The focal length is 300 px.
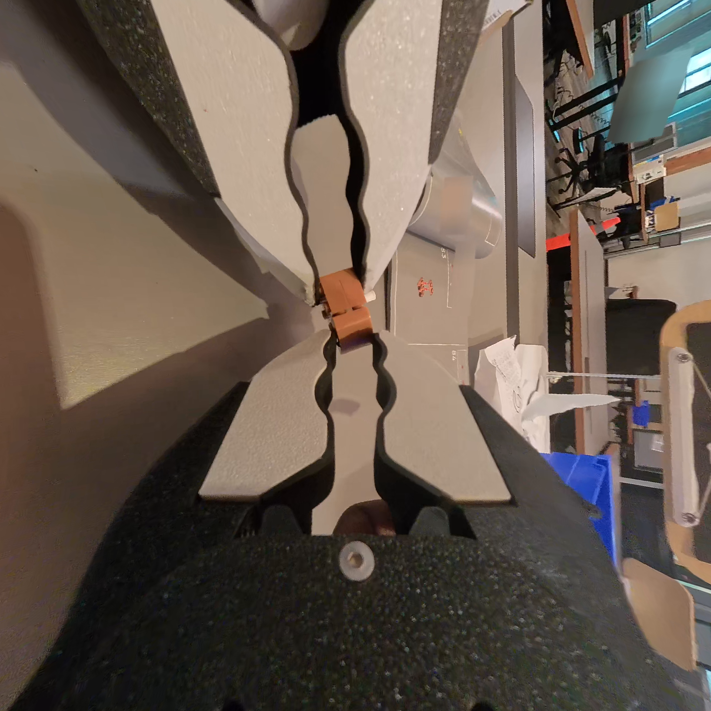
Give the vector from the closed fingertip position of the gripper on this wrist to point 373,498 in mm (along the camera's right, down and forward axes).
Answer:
(13, 112, 69)

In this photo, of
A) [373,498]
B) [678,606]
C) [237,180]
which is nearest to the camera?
[237,180]

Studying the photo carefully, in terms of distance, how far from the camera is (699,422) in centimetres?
36.4

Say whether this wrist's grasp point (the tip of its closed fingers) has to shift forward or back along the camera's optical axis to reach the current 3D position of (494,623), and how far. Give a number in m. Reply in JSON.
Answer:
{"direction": "back", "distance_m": 0.101}

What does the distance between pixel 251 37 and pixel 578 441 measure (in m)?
1.743

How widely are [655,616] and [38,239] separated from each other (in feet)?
7.194

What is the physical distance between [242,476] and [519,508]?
6.0 centimetres

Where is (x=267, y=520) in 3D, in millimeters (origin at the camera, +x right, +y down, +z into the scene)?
(-17, 32, 58)

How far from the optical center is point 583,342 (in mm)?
1402

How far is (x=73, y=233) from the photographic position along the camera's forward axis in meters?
0.108

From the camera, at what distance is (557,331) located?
1608mm

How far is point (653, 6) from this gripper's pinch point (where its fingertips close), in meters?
7.399

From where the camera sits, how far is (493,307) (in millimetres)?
366

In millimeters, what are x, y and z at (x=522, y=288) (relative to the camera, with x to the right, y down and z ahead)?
(247, -99, 441)

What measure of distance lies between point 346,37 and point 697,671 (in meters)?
3.233

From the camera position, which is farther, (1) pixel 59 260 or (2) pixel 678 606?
(2) pixel 678 606

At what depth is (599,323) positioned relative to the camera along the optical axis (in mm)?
1740

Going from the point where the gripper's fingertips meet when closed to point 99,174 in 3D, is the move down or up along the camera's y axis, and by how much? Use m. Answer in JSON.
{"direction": "up", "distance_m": 0.059}

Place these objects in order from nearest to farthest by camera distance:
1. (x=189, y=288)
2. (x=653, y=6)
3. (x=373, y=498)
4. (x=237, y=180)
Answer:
1. (x=237, y=180)
2. (x=189, y=288)
3. (x=373, y=498)
4. (x=653, y=6)

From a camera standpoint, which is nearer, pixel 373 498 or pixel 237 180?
pixel 237 180

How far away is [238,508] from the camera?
0.200 feet

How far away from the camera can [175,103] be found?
2.94 inches

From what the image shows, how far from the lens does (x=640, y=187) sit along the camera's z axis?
12.815 ft

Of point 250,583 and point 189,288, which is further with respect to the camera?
point 189,288

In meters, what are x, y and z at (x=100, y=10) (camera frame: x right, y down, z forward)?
(-0.053, -0.072, 0.062)

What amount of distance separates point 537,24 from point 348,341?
764 millimetres
